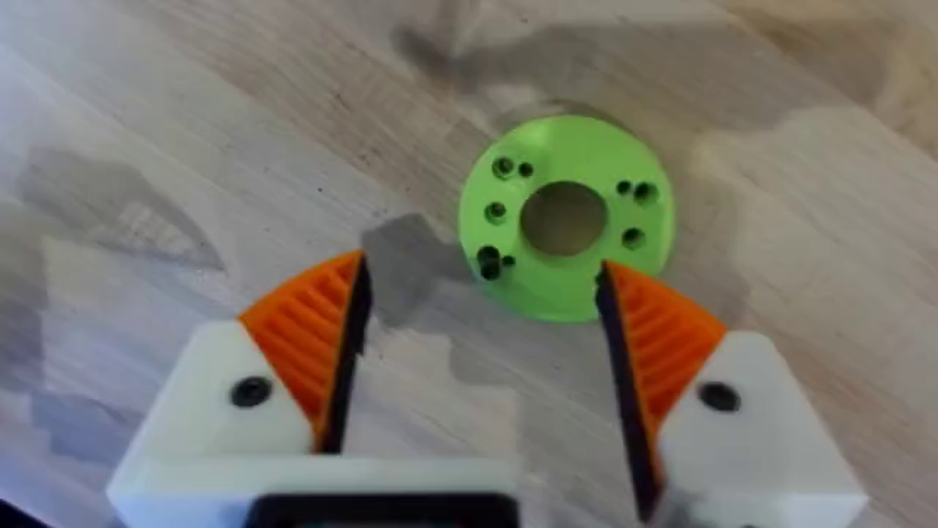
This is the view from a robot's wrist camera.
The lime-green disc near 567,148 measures 0.087 m across.
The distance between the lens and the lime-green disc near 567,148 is 0.214 m.
